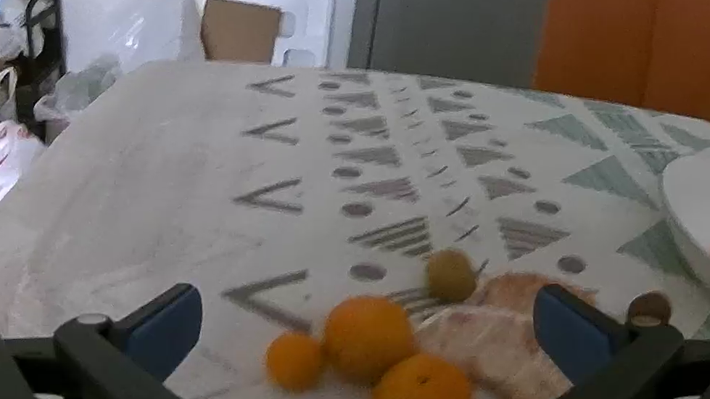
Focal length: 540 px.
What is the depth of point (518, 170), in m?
0.385
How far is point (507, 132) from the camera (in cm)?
44.0
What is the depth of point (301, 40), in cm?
166.5
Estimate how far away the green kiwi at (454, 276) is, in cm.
27.5
